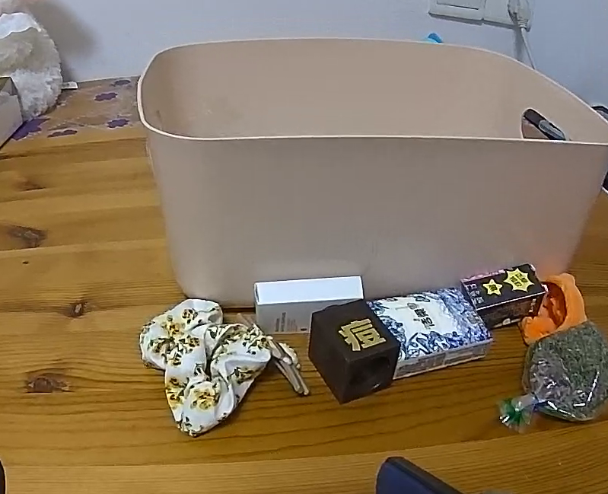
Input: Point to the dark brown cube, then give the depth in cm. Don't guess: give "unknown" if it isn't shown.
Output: (352, 349), 27.3 cm
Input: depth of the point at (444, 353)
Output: ~29.7 cm
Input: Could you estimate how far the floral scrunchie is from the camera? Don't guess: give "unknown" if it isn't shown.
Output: ~27.0 cm
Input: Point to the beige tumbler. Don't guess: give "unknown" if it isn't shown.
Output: unknown
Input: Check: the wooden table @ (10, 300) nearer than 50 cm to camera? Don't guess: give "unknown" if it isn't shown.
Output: yes
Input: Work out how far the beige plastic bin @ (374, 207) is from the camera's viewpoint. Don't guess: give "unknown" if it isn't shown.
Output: ~29.2 cm
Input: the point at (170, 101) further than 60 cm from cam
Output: no
